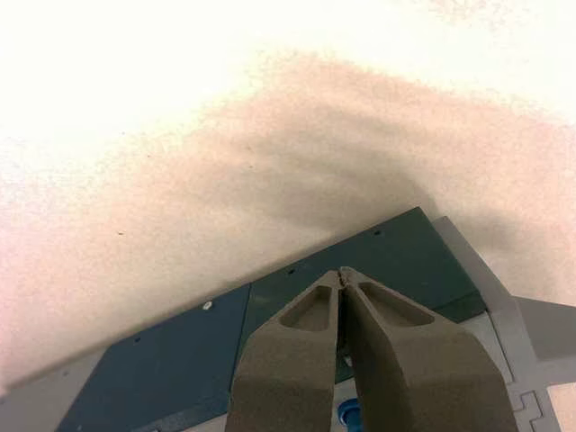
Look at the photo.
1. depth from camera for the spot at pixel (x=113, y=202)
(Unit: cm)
I'd estimate 20.2 centimetres.
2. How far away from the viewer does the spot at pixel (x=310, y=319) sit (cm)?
Looks like 9.4 centimetres.
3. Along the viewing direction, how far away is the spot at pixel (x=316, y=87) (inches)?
Around 6.8 inches.
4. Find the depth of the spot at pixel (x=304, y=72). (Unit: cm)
17.0 centimetres.
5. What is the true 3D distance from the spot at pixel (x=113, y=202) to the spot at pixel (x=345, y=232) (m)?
Looks like 0.119 metres.
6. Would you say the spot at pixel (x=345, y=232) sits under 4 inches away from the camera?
No.
